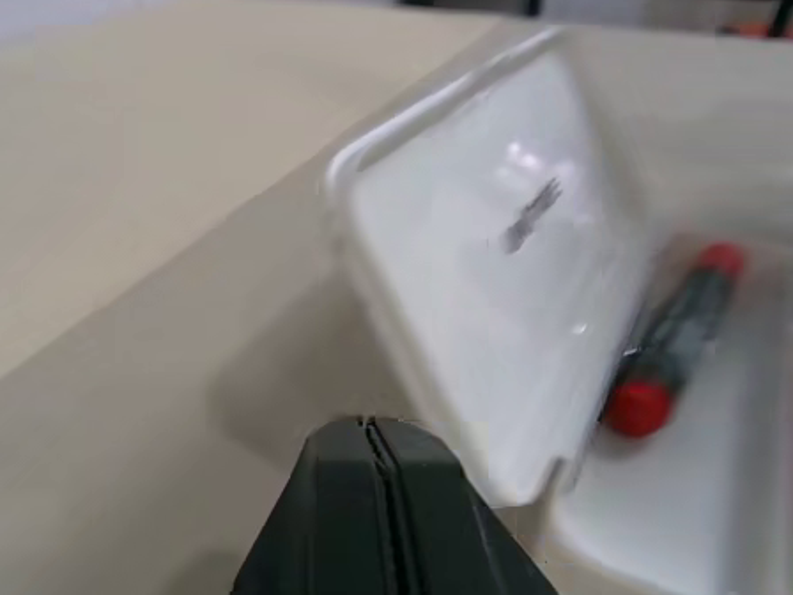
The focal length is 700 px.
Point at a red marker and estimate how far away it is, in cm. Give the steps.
Pixel: (650, 383)
Endpoints: (649, 324), (702, 353)
Span in the image = √((702 - 649)² + (353 - 324)²) = 60 px
True span ≈ 1.8 cm
Depth = focal length · true span / span in the image = 700 · 1.8 / 60 = 21.0 cm
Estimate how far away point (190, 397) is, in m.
0.209
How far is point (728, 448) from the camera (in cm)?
18.6
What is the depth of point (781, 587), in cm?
14.7
